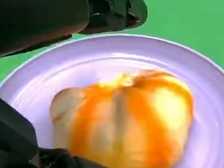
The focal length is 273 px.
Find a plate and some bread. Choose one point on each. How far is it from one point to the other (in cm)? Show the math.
Plate: pixel (222, 156), depth ~ 18.0 cm
Bread: pixel (127, 122), depth ~ 16.4 cm
Gap in the image plane ~ 7.0 cm
Depth gap = 18.0 - 16.4 = 1.6 cm
Straight-line distance = sqrt(gap in the image plane**2 + depth gap**2) = sqrt(7.0**2 + 1.6**2) = 7.2 cm
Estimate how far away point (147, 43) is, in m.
0.268
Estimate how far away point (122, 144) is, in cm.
16.1
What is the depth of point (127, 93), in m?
0.173
